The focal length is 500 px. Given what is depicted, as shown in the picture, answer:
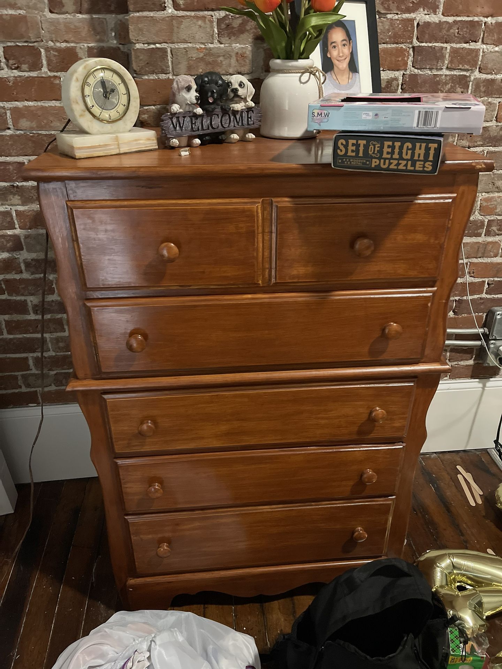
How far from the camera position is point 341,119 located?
3.29 ft

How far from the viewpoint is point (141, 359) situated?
1158 mm

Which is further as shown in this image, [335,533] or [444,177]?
[335,533]

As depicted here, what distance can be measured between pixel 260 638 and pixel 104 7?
1847 mm

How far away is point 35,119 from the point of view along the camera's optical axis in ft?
4.85

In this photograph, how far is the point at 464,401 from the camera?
6.68 ft

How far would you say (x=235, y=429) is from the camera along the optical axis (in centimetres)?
127

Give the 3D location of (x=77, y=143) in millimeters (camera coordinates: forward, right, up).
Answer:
(1029, -359, 396)

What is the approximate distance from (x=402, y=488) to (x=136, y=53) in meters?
1.43

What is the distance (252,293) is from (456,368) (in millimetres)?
1230

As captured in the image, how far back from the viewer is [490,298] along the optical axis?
6.23 ft

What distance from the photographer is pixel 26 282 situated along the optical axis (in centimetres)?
168

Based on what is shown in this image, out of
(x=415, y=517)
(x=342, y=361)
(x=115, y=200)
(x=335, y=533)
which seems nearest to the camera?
(x=115, y=200)

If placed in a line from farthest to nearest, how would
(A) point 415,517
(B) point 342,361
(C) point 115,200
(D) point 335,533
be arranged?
(A) point 415,517, (D) point 335,533, (B) point 342,361, (C) point 115,200

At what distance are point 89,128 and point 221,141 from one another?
12.9 inches

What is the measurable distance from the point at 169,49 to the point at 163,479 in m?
1.18

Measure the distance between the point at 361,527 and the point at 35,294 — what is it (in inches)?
50.9

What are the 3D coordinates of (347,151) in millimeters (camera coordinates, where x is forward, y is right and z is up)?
(966, 188, 356)

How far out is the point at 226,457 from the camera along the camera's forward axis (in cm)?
130

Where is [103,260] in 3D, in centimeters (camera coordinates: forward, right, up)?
(105, -31, 16)

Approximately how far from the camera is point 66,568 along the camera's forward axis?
1.65 meters

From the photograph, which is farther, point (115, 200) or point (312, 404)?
point (312, 404)

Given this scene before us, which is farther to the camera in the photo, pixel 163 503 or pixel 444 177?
pixel 163 503
